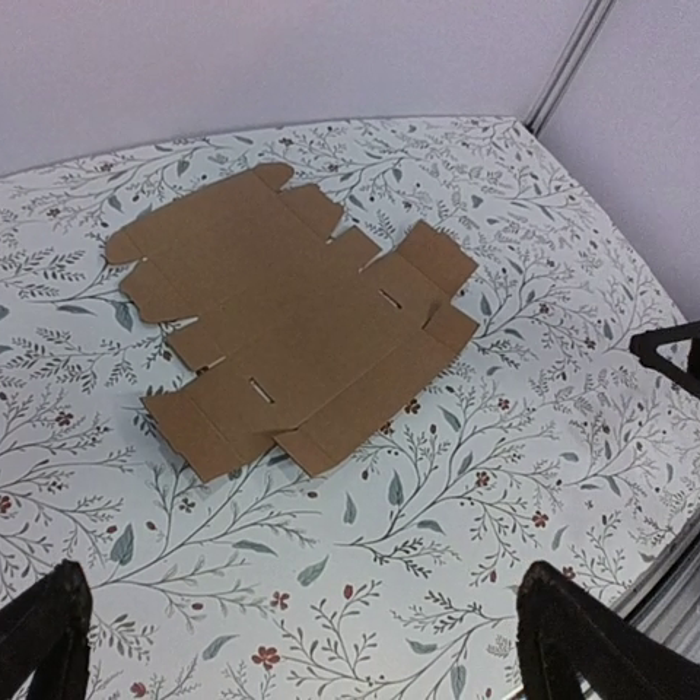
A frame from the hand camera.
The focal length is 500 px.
**Question:** Please report the distance between the lens and the cardboard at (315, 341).
**Answer:** 470 mm.

**Question:** The sheet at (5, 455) sideways from the fingers: how far?
**Answer:** 248 mm to the left or so.

**Question:** What left-right shift would put the TCP in line with the cardboard?
**Answer:** For the cardboard: 10 mm to the right.

**Question:** Looking down the gripper's axis, how far ahead of the tips is the sheet?
**Answer:** Looks like 220 mm.

